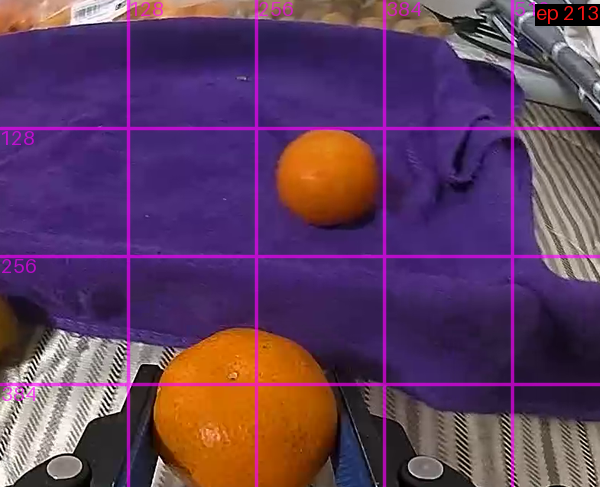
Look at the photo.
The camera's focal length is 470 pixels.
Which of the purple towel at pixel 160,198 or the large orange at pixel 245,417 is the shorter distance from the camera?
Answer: large orange
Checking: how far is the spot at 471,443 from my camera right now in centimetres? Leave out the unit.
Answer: 13.0
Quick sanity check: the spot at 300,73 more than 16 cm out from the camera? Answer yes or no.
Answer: Yes
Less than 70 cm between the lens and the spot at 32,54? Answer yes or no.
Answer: Yes
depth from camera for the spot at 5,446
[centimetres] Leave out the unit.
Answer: 11.6
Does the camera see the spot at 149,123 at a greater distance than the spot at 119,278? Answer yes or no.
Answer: Yes
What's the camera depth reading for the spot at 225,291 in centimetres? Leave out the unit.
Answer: 13.1
